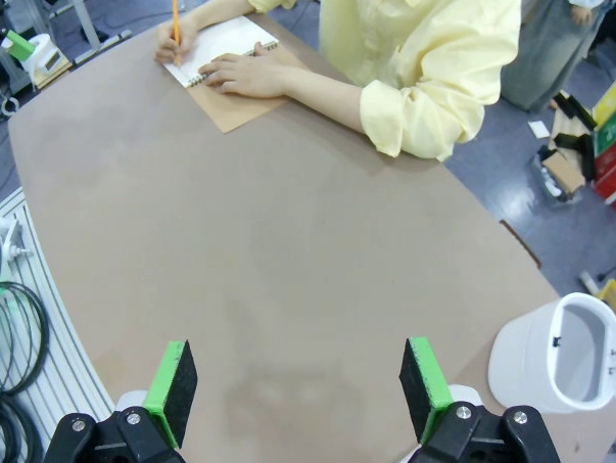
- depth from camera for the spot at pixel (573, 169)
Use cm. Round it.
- 158 cm.
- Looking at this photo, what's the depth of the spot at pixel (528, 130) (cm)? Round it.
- 186 cm from the camera.
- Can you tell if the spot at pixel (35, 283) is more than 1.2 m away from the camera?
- No.
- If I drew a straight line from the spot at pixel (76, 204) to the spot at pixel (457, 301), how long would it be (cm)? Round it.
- Estimated: 58 cm.
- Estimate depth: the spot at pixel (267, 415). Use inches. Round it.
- 16 in.
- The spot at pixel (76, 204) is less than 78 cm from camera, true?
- Yes.
